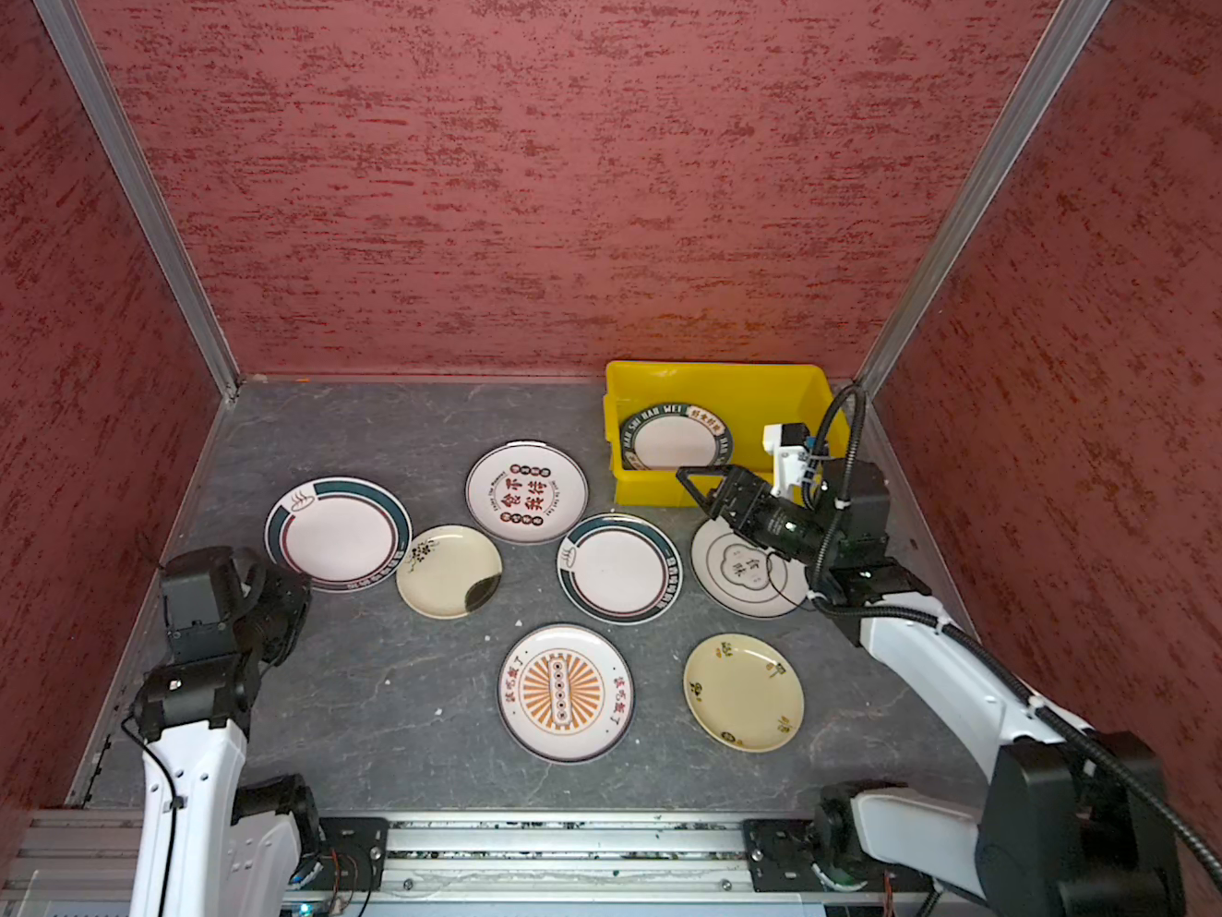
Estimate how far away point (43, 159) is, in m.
0.793
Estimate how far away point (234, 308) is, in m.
1.165
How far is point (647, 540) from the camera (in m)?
1.024
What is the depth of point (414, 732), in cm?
84.3
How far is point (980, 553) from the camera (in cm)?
98.8
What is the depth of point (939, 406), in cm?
108.8
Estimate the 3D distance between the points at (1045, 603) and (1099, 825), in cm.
50.7
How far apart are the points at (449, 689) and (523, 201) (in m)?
0.701
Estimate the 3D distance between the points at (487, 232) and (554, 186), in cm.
12.6
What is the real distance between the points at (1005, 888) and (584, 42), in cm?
91.5
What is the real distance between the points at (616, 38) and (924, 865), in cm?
92.1
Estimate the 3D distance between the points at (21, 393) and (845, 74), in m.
1.076
